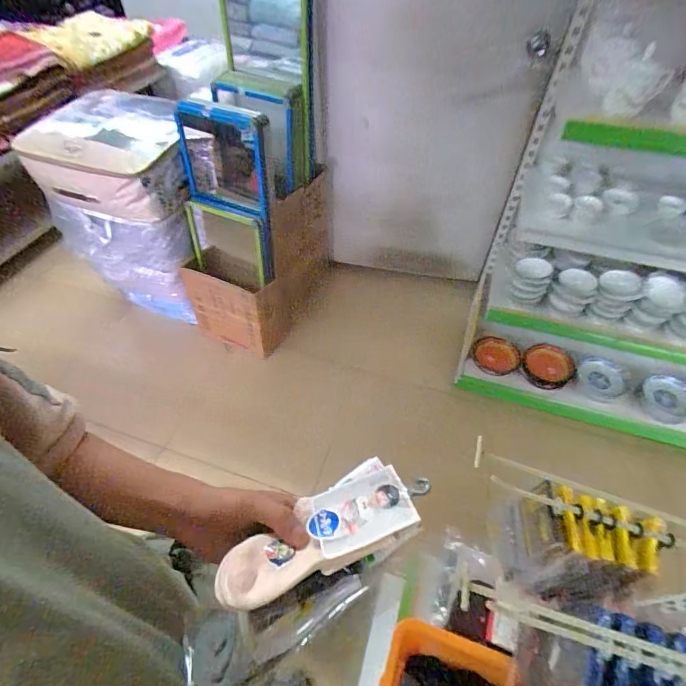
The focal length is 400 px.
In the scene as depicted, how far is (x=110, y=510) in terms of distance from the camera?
35.6 cm

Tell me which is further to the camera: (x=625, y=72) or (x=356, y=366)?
(x=356, y=366)

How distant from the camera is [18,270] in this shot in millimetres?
2162

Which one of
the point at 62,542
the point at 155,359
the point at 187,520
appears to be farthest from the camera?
the point at 155,359

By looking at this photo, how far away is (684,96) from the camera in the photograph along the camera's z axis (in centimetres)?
80.4

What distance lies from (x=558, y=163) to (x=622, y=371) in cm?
79.6

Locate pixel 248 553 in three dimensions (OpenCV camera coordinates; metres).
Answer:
(-0.075, 0.167, 0.314)

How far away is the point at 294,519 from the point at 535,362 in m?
1.449

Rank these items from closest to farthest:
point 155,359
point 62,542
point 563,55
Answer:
point 62,542, point 563,55, point 155,359

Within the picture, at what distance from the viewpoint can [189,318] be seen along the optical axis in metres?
1.869

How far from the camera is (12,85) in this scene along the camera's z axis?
188.4cm

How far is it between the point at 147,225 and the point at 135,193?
0.484 feet

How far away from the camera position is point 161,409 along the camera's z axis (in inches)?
79.28

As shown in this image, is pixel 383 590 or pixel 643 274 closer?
pixel 383 590

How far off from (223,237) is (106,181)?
43.0 cm

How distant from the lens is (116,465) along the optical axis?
0.383 metres

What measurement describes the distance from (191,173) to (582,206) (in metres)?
1.349

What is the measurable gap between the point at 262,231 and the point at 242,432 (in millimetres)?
989

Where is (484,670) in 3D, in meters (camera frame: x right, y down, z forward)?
(0.230, 0.536, 0.638)

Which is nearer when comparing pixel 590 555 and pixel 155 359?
pixel 590 555

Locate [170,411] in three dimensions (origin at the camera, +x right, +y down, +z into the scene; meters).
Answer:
(-0.878, 0.349, 2.014)

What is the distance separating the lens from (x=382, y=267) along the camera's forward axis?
2170mm

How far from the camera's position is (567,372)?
4.881ft
